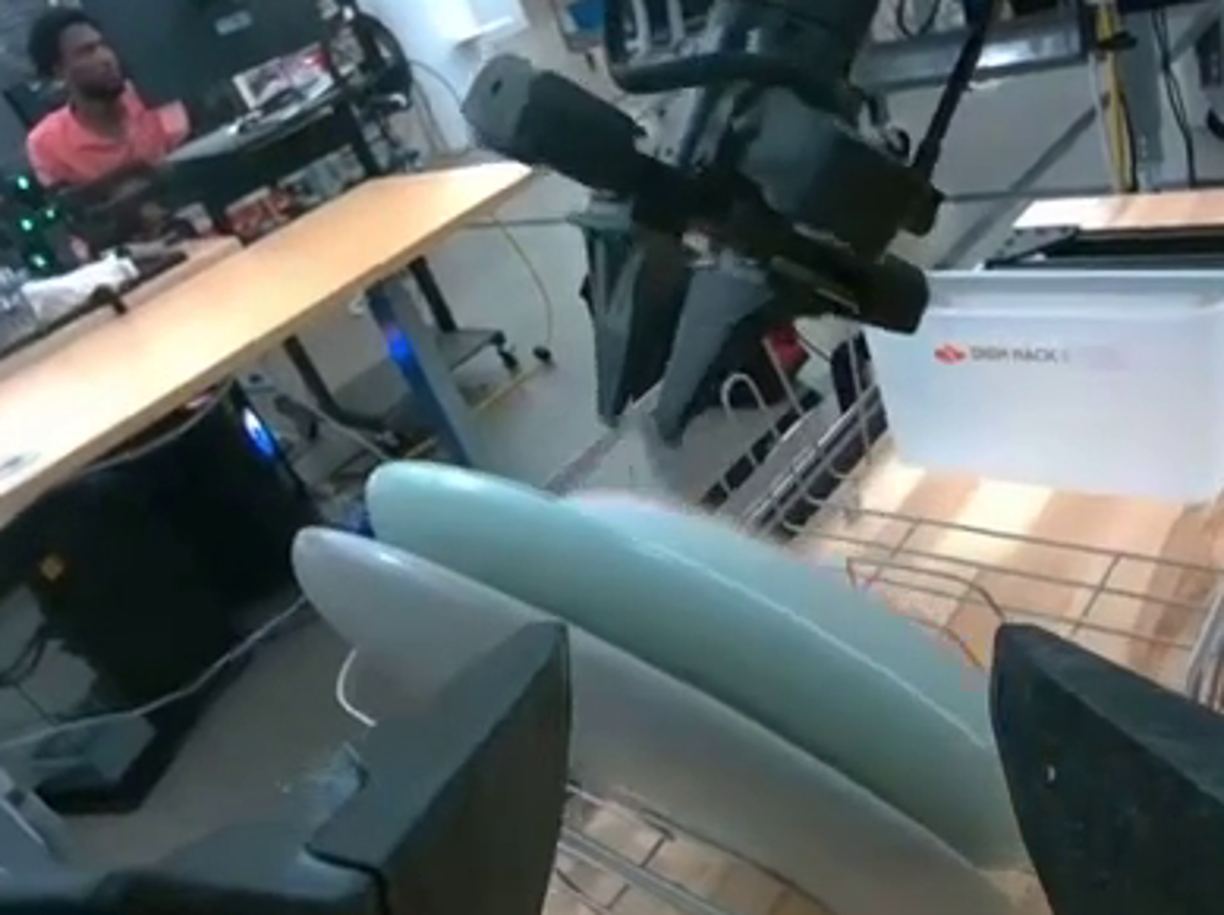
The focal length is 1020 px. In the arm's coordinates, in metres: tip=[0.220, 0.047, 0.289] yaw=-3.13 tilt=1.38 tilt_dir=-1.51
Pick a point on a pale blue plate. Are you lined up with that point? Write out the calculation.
Pale blue plate: at (715, 668)
Where the gripper would land if lowered vertically: below the image
Offset right in the image ~ -0.030 m
Offset up in the image ~ 0.108 m
Image right, in the arm's axes = (cos(yaw), sin(yaw)) = (cos(-3.13), sin(-3.13)) = (-1.000, -0.012)
Image up, in the arm's axes = (-sin(yaw), cos(yaw)) = (0.012, -1.000)
Move = offset right * image right + offset up * image up = -0.030 * (-1.000, -0.012) + 0.108 * (0.012, -1.000) = (0.031, -0.108) m
Target = tip + move = (0.220, 0.047) + (0.031, -0.108) = (0.251, -0.061) m
Length of the move = sqrt(0.031**2 + (-0.108)**2) = 0.112 m
Lined up (within 0.02 m)? 0.112 >= 0.02, so no
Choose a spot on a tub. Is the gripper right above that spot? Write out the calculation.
Tub: at (1093, 382)
Where the gripper would land if lowered vertically: below the image
Offset right in the image ~ 0.136 m
Offset up in the image ~ 0.350 m
Image right, in the arm's axes = (cos(yaw), sin(yaw)) = (cos(-3.13), sin(-3.13)) = (-1.000, -0.012)
Image up, in the arm's axes = (-sin(yaw), cos(yaw)) = (0.012, -1.000)
Move = offset right * image right + offset up * image up = 0.136 * (-1.000, -0.012) + 0.350 * (0.012, -1.000) = (-0.132, -0.352) m
Target = tip + move = (0.220, 0.047) + (-0.132, -0.352) = (0.088, -0.305) m
Length of the move = sqrt((-0.132)**2 + (-0.352)**2) = 0.376 m
Lined up (within 0.02 m)? 0.376 >= 0.02, so no
